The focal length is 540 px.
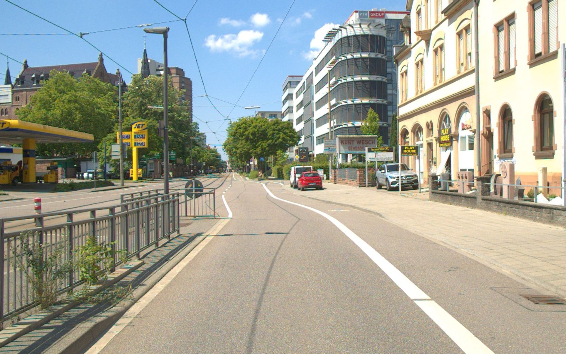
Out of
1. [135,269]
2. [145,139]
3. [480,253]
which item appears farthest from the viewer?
[145,139]

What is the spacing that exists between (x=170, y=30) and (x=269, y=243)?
17.3 ft

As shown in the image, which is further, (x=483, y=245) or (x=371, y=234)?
(x=371, y=234)

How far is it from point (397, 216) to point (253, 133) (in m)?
63.4

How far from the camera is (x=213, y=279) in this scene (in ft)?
24.3

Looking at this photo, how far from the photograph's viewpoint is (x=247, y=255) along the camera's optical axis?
956 cm

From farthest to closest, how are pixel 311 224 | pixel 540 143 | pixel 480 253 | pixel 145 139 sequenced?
pixel 145 139, pixel 540 143, pixel 311 224, pixel 480 253

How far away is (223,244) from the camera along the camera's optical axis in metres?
11.0

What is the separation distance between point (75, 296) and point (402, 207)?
16.0 m

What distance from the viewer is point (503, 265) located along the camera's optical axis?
8617 mm

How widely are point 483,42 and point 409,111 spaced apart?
13027 millimetres

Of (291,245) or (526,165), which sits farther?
(526,165)

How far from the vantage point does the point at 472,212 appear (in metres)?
16.7

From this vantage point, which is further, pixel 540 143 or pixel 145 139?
pixel 145 139

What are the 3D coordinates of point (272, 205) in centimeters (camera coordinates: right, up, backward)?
(-49, -124, -2427)

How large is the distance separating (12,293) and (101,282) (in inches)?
72.4

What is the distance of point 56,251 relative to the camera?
211 inches

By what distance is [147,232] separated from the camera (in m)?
9.88

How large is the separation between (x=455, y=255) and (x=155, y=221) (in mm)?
5687

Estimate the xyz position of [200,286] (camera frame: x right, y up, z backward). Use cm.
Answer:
(-107, -135, -702)

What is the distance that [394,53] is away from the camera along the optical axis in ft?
133

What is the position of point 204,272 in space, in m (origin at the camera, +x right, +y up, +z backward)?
(-1.16, -1.36, -8.04)

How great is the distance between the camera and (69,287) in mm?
6171
